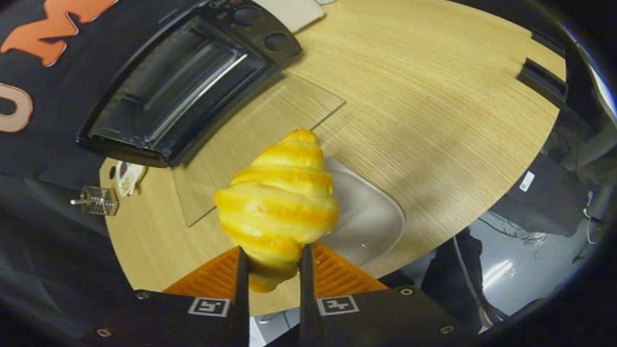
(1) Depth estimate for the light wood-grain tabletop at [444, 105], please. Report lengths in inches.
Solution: 9 inches.
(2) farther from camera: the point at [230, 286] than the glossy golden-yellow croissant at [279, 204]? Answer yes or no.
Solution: No.
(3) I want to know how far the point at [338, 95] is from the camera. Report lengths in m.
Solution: 0.29 meters.
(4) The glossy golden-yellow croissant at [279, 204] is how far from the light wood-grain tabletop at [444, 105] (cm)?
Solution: 23 centimeters.
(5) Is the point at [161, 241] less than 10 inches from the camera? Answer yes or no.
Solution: No.
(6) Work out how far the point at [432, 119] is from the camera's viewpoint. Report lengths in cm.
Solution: 23 centimeters.
